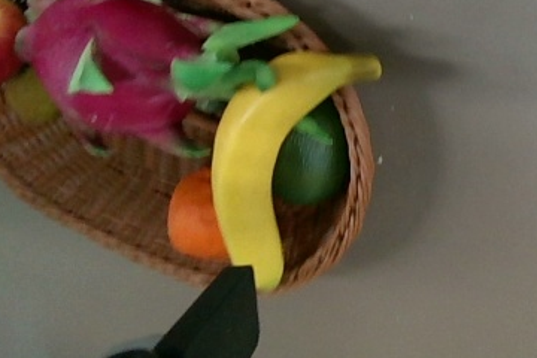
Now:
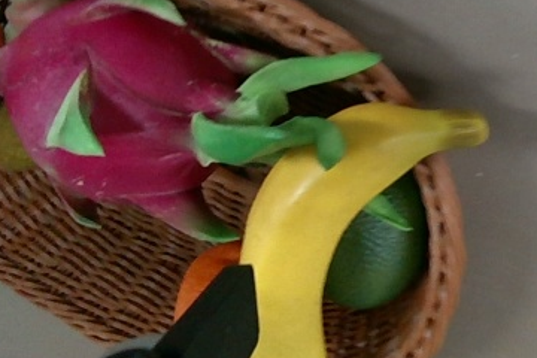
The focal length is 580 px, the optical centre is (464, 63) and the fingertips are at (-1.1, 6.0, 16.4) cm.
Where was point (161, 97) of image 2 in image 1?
[148, 55]
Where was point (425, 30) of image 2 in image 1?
[343, 1]
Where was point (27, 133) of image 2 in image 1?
[53, 85]
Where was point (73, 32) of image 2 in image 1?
[81, 12]
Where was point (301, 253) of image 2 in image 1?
[253, 157]
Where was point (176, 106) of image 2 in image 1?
[159, 61]
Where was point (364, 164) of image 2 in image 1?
[292, 92]
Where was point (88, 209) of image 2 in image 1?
[100, 141]
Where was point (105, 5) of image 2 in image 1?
out of view
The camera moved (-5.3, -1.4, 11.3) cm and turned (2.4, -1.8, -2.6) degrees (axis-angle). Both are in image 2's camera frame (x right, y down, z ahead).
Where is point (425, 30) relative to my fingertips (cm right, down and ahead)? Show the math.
In image 1: (343, 1)
Lens distortion: small
Corrected for the turn = (343, 1) rotated by (-2.4, 1.8, 2.6) degrees = (365, 21)
Parallax in x = 365 - 425 = -60 px
Pixels from centre = 365 - 464 = -99 px
Depth = (focal length × move right - pixels from centre × move ahead) / parallax = (580 × (-5.3) - (-99) × 11.3) / (-60) = (-3074 - (-1118.7)) / (-60) = -1955.3 / (-60) = 32.6 cm
Right of the camera = (x - centre x) × depth / focal length = (425 - 464) × 32.6 / 580 = -2.2 cm
Down from the camera = (y - centre y) × depth / focal length = (30 - 63) × 32.6 / 580 = -1.9 cm
Offset = (right, down, depth) - fingertips = (-2.2, -1.9, 32.6) - (-1.1, 6.0, 16.4) = (-1.1, -7.9, 16.2) cm
Between the fingers? no
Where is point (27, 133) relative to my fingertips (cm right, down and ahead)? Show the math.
In image 1: (53, 85)
Lens distortion: small
Corrected for the turn = (53, 85) rotated by (-2.4, 1.8, 2.6) degrees = (78, 91)
Parallax in x = 78 - 27 = 51 px
Pixels from centre = 78 - 464 = -386 px
Depth = (focal length × move right - pixels from centre × move ahead) / parallax = (580 × (-5.3) - (-386) × 11.3) / 51 = (-3074 - (-4361.8)) / 51 = 1287.8 / 51 = 25.3 cm
Right of the camera ≈ -19.3 cm
Down from the camera ≈ 3.1 cm
Offset = (right, down, depth) - fingertips = (-19.3, 3.1, 25.3) - (-1.1, 6.0, 16.4) = (-18.2, -2.9, 8.9) cm
Between the fingers? no
